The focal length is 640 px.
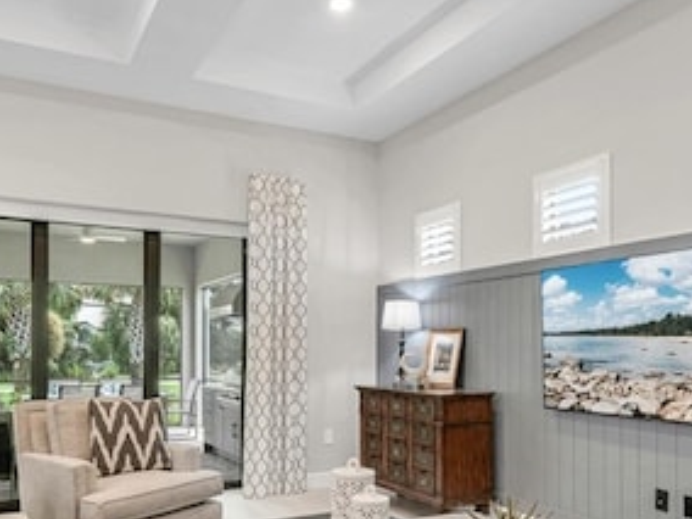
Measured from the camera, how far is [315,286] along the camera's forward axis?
5.55m

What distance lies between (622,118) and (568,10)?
0.67m

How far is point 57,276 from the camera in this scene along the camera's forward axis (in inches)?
186

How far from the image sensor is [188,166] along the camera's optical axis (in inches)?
200

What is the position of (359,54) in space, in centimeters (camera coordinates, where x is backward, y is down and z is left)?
(-483, -140, -7)

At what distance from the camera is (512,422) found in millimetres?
4284

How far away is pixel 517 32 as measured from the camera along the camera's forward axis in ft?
13.5

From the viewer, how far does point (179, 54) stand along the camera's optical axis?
4.23 metres

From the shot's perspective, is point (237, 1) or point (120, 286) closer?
point (237, 1)

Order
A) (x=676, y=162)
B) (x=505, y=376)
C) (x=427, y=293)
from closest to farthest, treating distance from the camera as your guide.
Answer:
1. (x=676, y=162)
2. (x=505, y=376)
3. (x=427, y=293)

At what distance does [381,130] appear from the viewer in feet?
18.7

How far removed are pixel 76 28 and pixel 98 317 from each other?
2.05 metres

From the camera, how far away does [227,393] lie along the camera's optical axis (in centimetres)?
556

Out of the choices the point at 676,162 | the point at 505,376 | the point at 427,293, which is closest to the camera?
the point at 676,162

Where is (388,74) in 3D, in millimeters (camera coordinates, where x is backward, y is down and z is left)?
(-4865, -1278, -282)

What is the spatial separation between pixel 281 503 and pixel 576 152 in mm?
3199

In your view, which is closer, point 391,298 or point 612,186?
point 612,186

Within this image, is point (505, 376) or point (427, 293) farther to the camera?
point (427, 293)

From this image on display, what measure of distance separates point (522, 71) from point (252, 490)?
3.64 m

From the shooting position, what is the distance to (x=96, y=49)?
422cm

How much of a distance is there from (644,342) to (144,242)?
143 inches

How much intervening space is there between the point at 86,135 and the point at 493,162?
2.92m

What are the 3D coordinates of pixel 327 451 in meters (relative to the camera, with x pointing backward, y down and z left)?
(-5.42, 1.72, 0.17)
